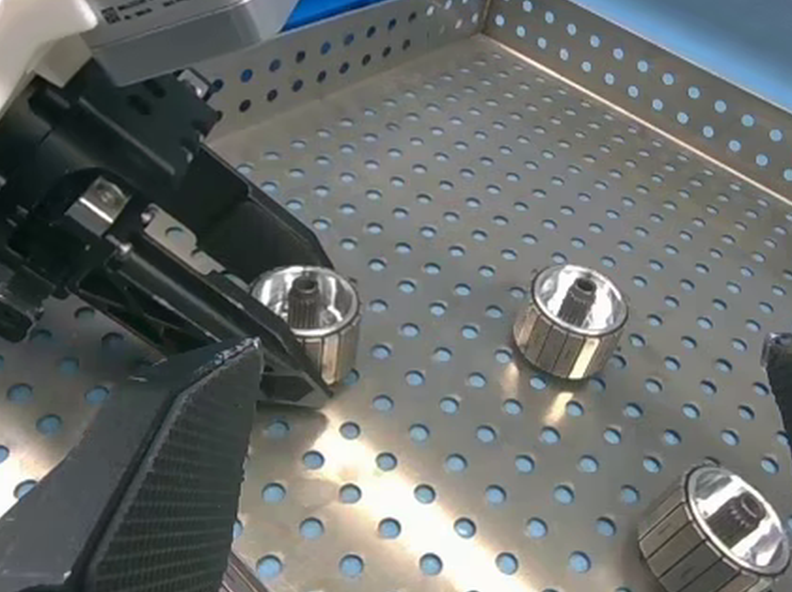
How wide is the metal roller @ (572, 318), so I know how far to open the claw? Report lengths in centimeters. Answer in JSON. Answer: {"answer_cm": 3.4}
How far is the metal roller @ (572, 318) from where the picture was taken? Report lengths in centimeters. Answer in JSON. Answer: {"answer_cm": 25.2}
